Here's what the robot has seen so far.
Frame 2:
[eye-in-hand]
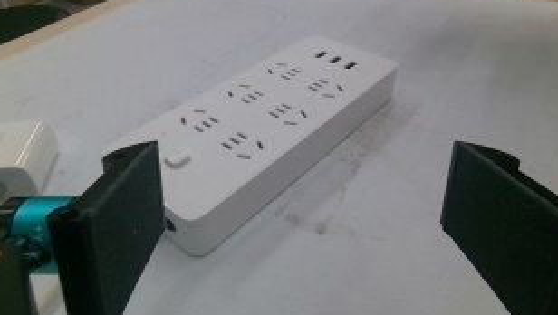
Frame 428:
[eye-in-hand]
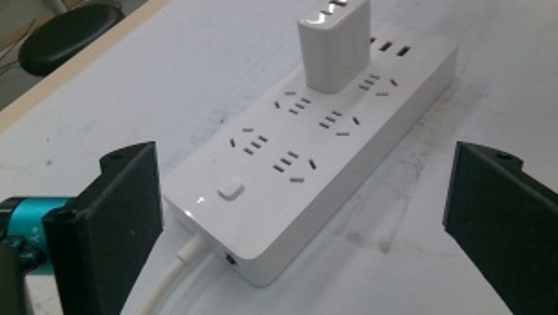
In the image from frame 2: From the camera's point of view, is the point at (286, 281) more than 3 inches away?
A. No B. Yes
B.

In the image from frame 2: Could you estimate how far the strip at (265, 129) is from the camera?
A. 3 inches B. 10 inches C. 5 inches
B.

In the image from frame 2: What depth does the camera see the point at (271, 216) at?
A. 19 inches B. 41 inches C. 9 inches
C.

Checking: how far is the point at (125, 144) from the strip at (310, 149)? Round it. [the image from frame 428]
7 inches

